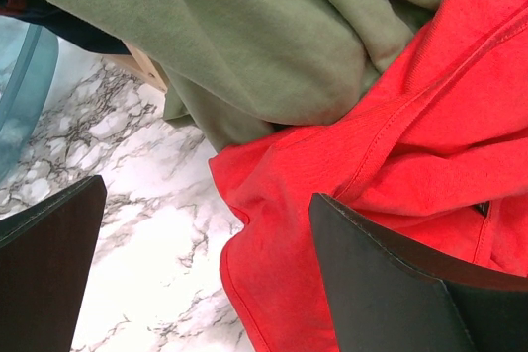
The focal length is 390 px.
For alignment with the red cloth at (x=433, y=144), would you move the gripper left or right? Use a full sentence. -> Aligning the TCP with the red cloth requires a shift to the right.
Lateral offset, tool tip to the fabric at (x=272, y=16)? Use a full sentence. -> I need to move sideways to line up with the fabric at (x=272, y=16), and the move is 1.2 inches right.
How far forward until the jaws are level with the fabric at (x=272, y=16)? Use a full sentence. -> Measured along the approach axis, the fingertips are short of the fabric at (x=272, y=16) by 3.2 inches.
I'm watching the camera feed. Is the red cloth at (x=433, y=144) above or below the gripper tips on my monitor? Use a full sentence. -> The red cloth at (x=433, y=144) appears above the gripper tips in the shot.
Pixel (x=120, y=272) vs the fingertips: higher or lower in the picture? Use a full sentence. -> Pixel (x=120, y=272) is lower in the picture.
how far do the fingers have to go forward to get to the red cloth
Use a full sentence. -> The forward offset of the red cloth from the gripper's fingertips along the gripper's axis is 2.5 inches.
